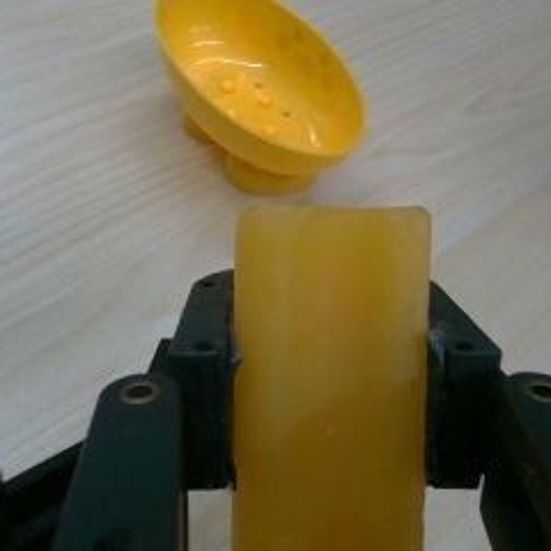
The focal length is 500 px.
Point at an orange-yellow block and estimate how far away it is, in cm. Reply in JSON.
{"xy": [334, 262], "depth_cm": 7.7}
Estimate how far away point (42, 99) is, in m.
0.262
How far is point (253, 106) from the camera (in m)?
0.235
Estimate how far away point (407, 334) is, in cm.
7.9
